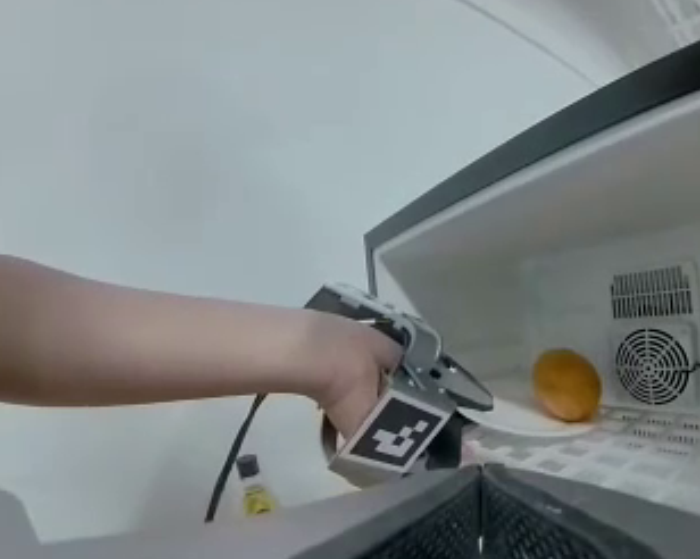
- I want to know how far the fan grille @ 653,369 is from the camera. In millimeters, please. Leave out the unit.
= 225
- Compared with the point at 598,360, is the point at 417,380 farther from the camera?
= Nope.
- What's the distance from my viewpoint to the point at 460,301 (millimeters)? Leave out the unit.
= 363
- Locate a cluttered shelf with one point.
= Cluttered shelf not visible.
